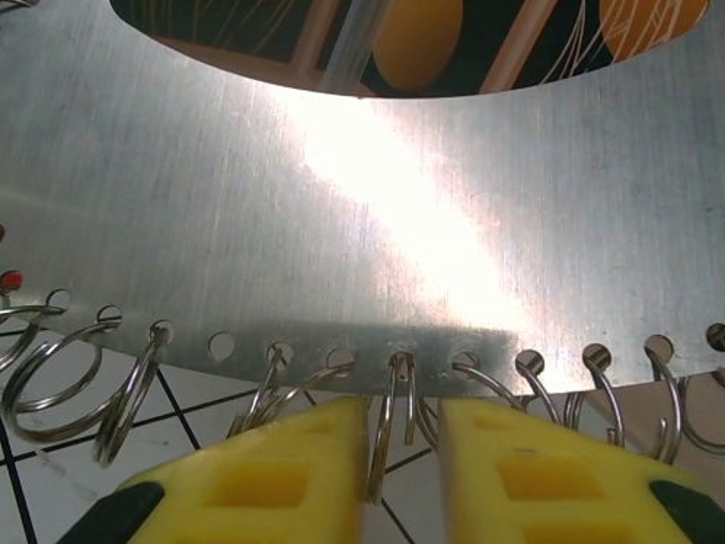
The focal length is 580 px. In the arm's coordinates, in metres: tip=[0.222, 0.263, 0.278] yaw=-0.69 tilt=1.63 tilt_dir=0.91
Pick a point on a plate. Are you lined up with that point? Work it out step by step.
Plate: pixel (408, 207)
Spot straight below the gripper: (405, 424)
Offset right in the picture ≈ -0.011 m
Offset up in the picture ≈ 0.020 m
Picture right, in the arm's axes = (cos(yaw), sin(yaw)) = (cos(-0.69), sin(-0.69)) = (0.771, -0.637)
Picture up, in the arm's axes = (-sin(yaw), cos(yaw)) = (0.637, 0.771)
Move = offset right · picture right + offset up · picture up = -0.011 · (0.771, -0.637) + 0.020 · (0.637, 0.771) = (0.004, 0.022) m
New position = tip + move = (0.222, 0.263) + (0.004, 0.022) = (0.226, 0.285) m
Distance to move = √(0.004² + 0.022²) = 0.022 m
Lined up (within 0.02 m)? 0.022 ≥ 0.02, so no
